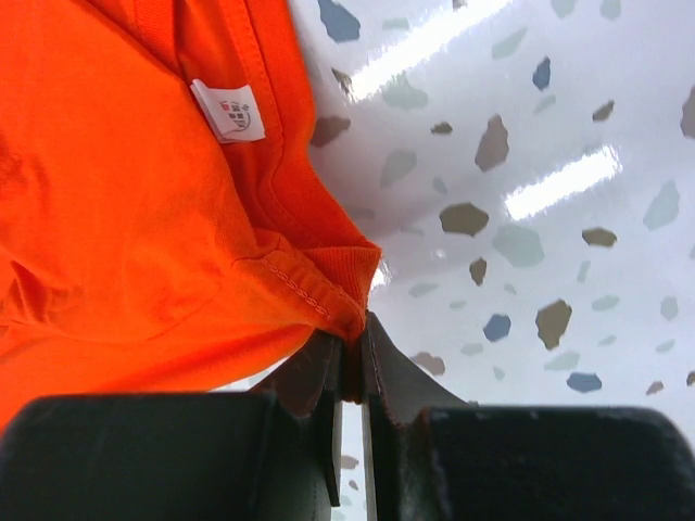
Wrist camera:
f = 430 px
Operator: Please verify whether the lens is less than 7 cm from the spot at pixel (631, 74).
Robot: No
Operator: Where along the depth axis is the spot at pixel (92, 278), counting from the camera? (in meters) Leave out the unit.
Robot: 0.217
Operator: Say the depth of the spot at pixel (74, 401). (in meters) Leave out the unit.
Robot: 0.034
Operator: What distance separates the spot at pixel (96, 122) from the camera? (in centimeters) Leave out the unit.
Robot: 19.2
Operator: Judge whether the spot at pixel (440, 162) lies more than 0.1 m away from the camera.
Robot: Yes
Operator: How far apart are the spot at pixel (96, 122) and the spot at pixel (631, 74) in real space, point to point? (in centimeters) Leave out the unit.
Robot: 22.5
